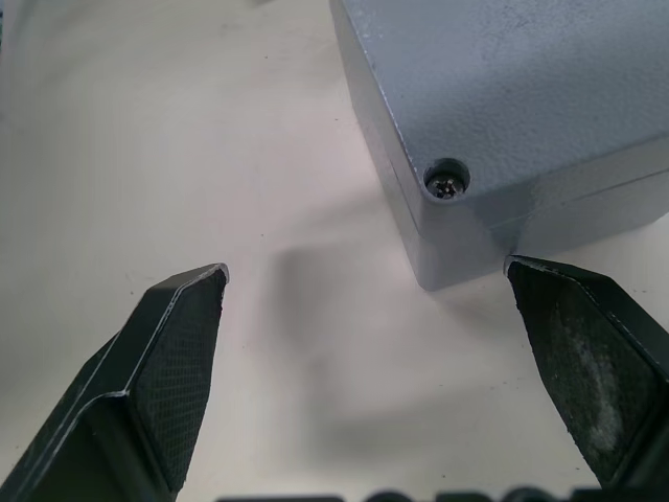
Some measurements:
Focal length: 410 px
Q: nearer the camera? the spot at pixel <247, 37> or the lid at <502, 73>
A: the lid at <502, 73>
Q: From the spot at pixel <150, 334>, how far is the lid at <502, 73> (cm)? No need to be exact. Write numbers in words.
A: eight centimetres
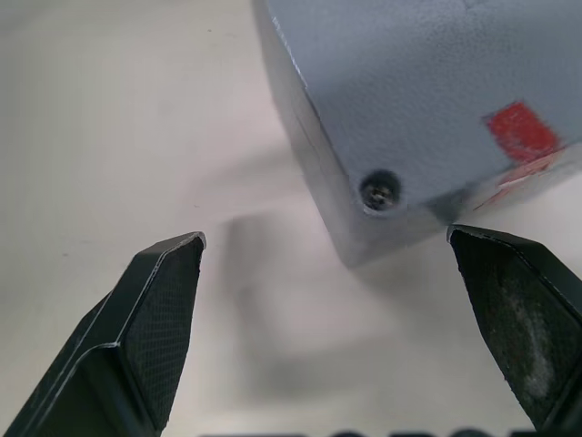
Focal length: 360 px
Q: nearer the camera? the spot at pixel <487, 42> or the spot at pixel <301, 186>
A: the spot at pixel <487, 42>
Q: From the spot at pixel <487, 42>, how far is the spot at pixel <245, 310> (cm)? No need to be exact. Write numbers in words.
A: ten centimetres
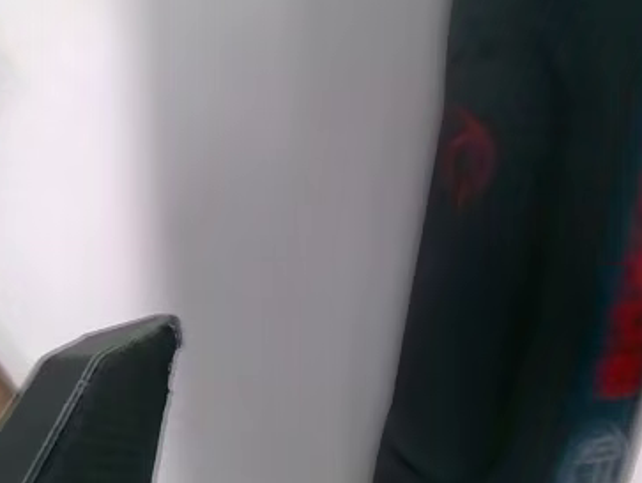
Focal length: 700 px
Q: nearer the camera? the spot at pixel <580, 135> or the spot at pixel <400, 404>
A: the spot at pixel <580, 135>
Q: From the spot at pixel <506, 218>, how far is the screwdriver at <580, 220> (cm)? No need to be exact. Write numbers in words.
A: one centimetre
